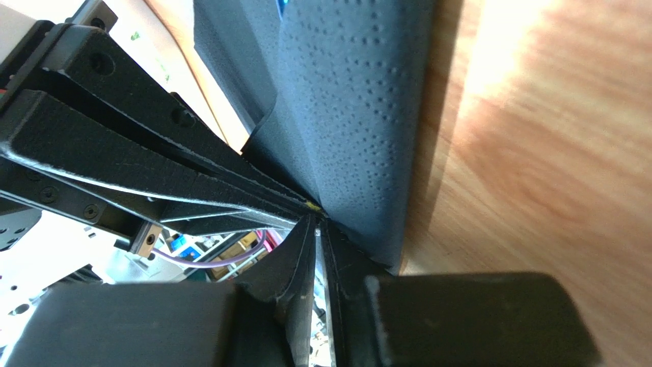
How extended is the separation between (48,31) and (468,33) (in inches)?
5.41

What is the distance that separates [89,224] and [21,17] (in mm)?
79

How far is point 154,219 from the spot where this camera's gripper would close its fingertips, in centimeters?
8.0

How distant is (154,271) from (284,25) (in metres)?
1.142

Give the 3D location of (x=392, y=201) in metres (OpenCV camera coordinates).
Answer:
(0.018, 0.005, 0.086)

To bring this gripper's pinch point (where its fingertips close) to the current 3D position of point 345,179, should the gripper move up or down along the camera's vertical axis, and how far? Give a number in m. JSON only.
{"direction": "up", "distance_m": 0.018}

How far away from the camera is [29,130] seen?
9.8 cm

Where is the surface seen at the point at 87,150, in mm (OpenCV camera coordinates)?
(-79, -11, 110)

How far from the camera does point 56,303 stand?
33 millimetres

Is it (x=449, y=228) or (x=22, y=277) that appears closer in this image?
(x=449, y=228)

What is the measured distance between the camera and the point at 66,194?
124 millimetres

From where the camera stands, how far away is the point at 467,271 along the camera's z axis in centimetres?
8.0

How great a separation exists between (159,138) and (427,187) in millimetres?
106

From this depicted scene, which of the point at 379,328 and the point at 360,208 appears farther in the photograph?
the point at 360,208

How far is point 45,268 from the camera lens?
372 mm

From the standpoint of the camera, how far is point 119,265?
36.16 inches

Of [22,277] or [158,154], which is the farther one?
[22,277]

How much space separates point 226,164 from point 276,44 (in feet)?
0.210

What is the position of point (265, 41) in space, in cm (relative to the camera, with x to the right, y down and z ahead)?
(-1.7, -4.3, 9.9)

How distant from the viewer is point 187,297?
0.107 feet

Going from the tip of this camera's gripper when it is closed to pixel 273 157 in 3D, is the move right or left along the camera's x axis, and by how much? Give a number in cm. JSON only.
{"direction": "left", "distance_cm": 2.1}

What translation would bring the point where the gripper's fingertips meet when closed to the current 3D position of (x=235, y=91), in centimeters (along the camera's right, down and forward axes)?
(-4.1, -6.1, 0.9)

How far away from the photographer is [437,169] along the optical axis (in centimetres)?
6.5

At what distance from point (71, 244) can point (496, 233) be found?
0.474m

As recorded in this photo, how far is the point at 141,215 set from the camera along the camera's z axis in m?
0.150

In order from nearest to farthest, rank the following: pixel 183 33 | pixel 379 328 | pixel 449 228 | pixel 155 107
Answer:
pixel 379 328
pixel 449 228
pixel 155 107
pixel 183 33

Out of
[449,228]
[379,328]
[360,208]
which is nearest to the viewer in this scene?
[379,328]
